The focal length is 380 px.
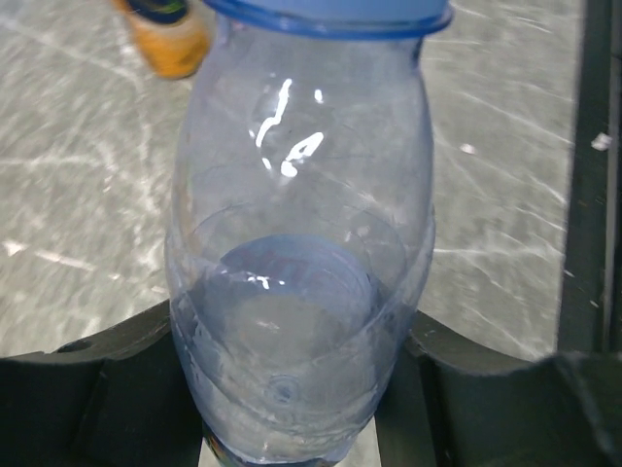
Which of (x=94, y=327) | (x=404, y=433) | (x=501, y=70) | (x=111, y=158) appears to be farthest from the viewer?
(x=111, y=158)

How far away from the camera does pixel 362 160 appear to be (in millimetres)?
326

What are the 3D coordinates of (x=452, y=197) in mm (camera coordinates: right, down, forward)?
(106, -28, 282)

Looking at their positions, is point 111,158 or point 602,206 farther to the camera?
point 111,158

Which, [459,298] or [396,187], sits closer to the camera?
[459,298]

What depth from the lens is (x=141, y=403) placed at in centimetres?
7.4

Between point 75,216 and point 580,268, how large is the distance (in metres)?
0.393

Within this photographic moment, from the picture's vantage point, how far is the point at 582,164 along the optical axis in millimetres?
281

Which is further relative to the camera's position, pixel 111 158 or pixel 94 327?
pixel 111 158

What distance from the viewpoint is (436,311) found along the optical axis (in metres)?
0.251

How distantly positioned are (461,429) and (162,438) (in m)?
0.064

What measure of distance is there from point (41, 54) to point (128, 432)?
1.667 ft

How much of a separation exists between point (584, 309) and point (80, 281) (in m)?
0.364

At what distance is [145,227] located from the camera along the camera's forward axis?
311 mm

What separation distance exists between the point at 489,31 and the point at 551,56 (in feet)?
0.191

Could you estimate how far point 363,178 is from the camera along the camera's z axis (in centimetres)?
31.9

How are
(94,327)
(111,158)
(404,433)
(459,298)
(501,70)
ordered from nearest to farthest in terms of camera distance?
1. (404,433)
2. (459,298)
3. (94,327)
4. (501,70)
5. (111,158)

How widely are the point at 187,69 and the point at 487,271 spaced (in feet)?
1.051

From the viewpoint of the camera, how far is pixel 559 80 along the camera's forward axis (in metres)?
0.310

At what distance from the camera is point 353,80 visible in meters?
0.355

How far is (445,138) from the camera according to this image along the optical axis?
0.995ft

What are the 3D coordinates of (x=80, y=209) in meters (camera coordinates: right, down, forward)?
(-0.200, -0.023, 0.328)

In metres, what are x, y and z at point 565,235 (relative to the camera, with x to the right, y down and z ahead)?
(0.177, 0.000, 0.261)
